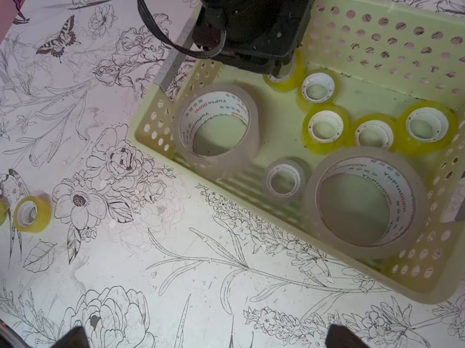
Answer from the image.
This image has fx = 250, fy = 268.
open gripper how much for the small yellow tape roll at pixel (31, 216)?
A: 5 cm B: 3 cm
A: 5 cm
Taking depth into account, what's the distance between the small yellowish roll at pixel (319, 86) and the small yellow tape roll at pixel (31, 216)?
A: 42 cm B: 20 cm
A: 42 cm
What depth would a depth sensor at the camera report for the small yellowish roll at pixel (319, 86)?
A: 118 cm B: 75 cm C: 47 cm D: 30 cm
D: 30 cm
